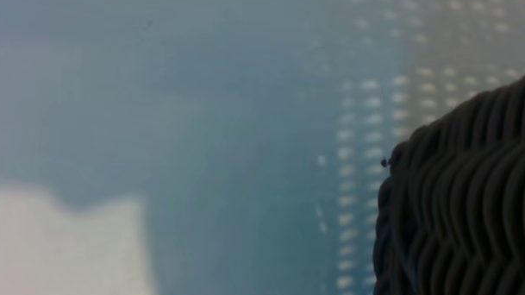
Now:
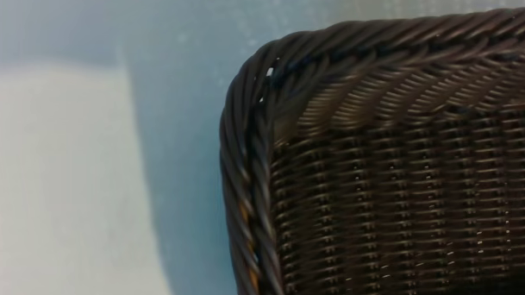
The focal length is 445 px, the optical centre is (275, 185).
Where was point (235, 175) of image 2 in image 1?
moved
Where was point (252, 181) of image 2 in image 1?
moved
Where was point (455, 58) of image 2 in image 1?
moved
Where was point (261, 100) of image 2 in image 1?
moved
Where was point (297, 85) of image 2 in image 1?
moved
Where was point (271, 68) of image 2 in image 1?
moved
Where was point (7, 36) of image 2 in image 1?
out of view
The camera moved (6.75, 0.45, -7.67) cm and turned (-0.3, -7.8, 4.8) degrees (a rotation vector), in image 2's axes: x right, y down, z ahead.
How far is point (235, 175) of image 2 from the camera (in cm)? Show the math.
Match in image 1: it moved, so can't triangulate
Estimated depth ≈ 11.4 cm
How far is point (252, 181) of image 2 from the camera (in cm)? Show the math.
Match in image 1: it moved, so can't triangulate
Estimated depth ≈ 11.5 cm
